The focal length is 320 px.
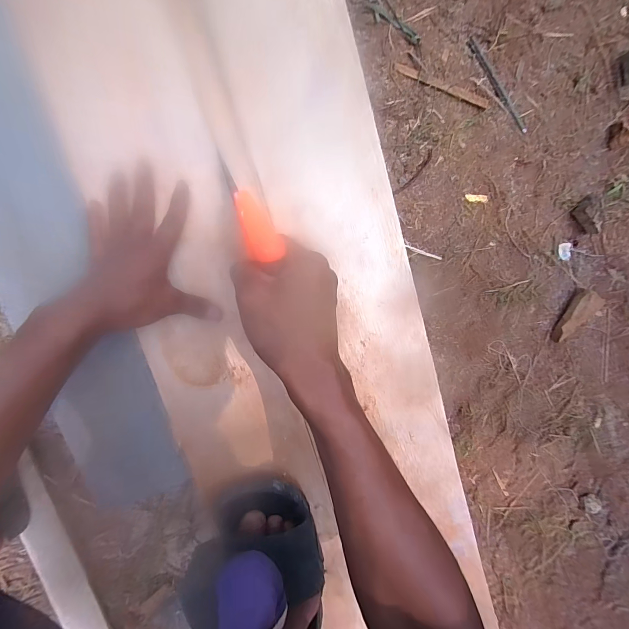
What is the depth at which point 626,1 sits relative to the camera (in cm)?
62.9

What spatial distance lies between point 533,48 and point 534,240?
1.172ft

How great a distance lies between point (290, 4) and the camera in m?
0.349

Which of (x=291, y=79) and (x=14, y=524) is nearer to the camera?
(x=291, y=79)

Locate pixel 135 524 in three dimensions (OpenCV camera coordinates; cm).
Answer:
(-33.6, 39.5, 60.5)

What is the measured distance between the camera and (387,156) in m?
0.592

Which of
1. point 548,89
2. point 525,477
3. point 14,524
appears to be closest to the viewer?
point 14,524

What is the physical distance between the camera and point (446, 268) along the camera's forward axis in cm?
63.0

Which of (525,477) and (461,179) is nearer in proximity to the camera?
(461,179)

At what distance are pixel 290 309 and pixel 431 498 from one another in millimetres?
372

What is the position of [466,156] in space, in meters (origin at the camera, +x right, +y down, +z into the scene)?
(0.287, -0.297, 0.607)

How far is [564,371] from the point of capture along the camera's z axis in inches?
27.32

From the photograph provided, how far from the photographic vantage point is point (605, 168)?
2.186 feet

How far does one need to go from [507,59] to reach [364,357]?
0.641 metres

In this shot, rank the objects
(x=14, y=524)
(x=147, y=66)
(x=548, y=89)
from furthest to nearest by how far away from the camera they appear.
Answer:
(x=548, y=89) → (x=14, y=524) → (x=147, y=66)

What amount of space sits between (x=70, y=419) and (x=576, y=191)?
0.948 meters

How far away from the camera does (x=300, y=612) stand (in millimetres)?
393

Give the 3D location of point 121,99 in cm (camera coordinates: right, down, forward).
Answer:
(-19.6, -21.9, 32.8)

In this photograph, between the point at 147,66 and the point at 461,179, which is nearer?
the point at 147,66

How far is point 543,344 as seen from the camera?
0.683 meters

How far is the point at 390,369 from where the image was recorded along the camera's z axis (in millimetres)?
405

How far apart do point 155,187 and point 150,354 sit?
18.2cm

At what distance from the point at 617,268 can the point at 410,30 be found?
0.631 m
